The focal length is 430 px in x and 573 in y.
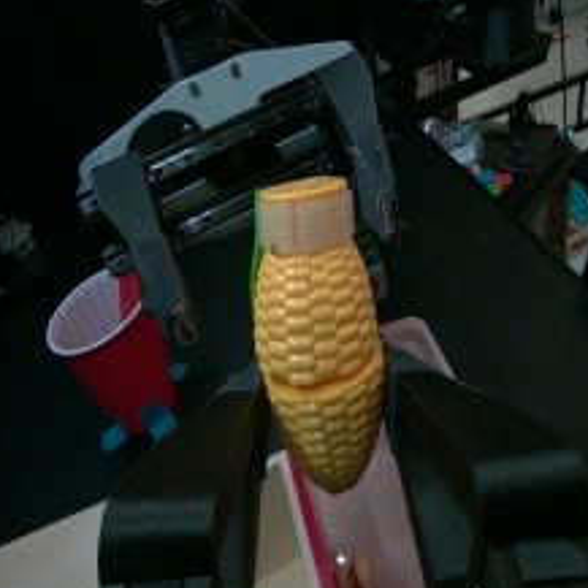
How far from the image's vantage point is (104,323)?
13.78 inches

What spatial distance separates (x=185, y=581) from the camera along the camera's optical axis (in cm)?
7.1

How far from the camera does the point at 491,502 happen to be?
70 mm

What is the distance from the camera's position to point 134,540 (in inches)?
2.79

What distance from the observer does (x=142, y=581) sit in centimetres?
7.1

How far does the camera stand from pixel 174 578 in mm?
71

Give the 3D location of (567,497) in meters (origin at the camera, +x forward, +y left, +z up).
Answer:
(0.070, -0.047, -0.026)

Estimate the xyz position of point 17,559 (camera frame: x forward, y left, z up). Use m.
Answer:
(0.219, 0.140, -0.101)

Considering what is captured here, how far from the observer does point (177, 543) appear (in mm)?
70

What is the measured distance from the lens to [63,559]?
8.52 inches

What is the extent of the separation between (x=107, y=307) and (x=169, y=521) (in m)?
0.310

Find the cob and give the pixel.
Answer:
(321, 359)
